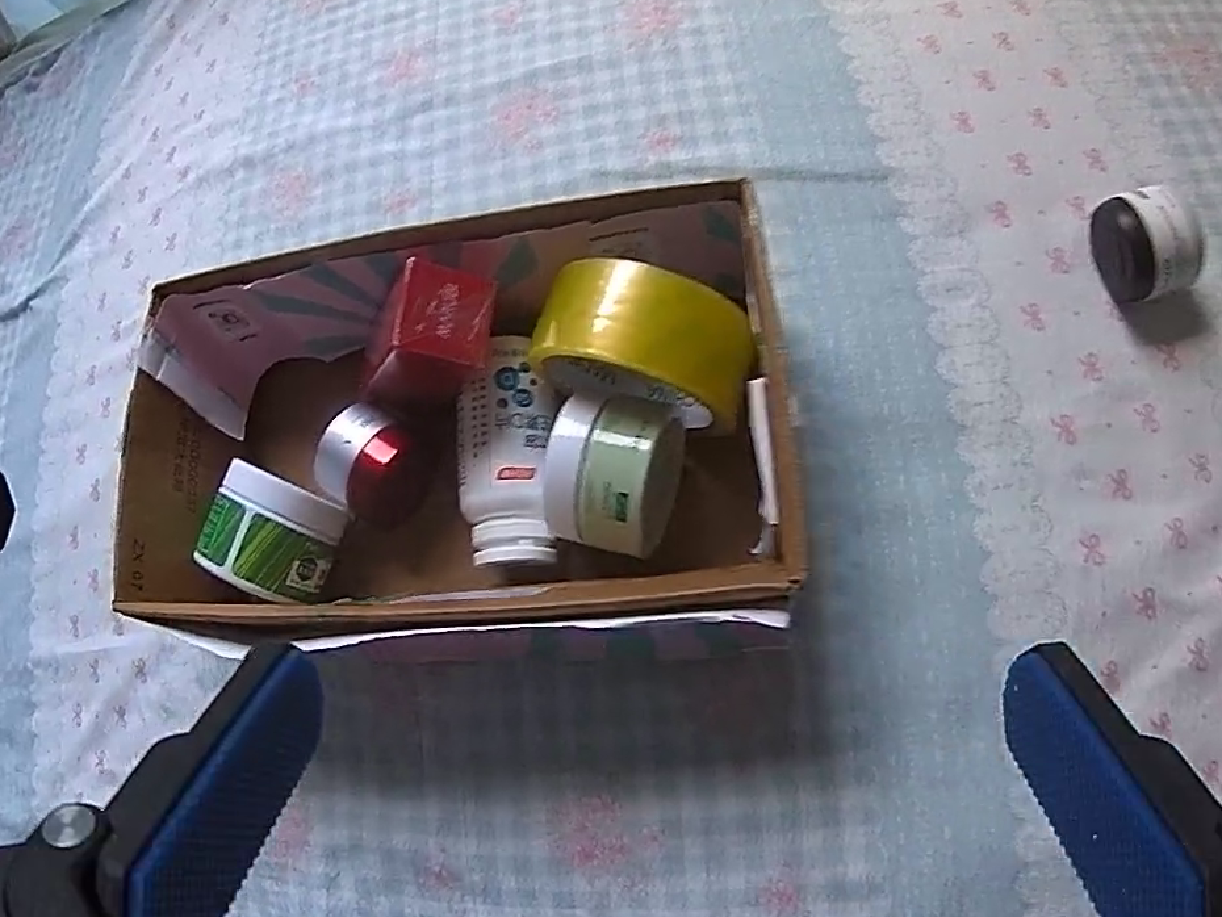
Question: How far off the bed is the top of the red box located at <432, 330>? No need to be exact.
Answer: 9 cm.

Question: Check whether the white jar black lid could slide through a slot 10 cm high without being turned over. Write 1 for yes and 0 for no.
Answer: 1

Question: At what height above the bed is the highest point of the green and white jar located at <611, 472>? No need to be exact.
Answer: 6 cm.

